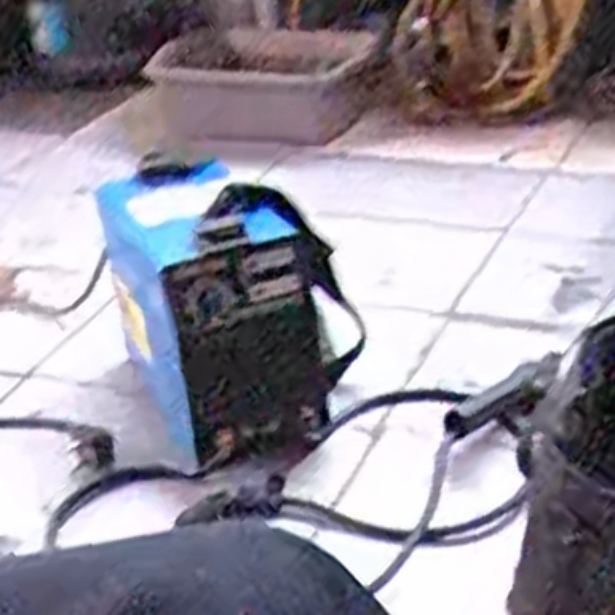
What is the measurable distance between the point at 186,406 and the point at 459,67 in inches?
36.27

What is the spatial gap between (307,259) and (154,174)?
18.2 cm

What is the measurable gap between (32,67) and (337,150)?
0.593 m

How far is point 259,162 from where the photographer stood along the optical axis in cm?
193.9

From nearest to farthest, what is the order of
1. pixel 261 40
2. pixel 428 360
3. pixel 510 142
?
pixel 428 360 → pixel 510 142 → pixel 261 40

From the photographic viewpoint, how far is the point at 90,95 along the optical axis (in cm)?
210.4

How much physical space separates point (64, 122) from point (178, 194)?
1.033 meters

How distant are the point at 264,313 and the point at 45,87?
1199mm

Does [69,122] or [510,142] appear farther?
[69,122]

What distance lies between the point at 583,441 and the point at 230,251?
1.133 feet

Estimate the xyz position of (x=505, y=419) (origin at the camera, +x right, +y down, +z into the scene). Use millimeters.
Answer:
(182, 103, 1110)

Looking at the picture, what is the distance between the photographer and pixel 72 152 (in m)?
2.087

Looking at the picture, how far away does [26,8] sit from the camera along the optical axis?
213.0cm

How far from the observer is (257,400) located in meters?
1.080

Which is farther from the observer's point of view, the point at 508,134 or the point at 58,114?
the point at 58,114

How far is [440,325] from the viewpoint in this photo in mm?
1250

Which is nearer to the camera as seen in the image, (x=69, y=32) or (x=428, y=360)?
(x=428, y=360)

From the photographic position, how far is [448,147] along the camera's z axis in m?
1.813

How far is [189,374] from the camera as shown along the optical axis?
3.436 feet

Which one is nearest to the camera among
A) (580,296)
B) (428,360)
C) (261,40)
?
(428,360)

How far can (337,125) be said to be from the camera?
1913 millimetres

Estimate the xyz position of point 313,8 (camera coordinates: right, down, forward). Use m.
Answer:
(0.011, -0.470, 1.951)

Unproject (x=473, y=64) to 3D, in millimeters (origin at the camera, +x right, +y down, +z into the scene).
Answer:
(242, -352, 1787)
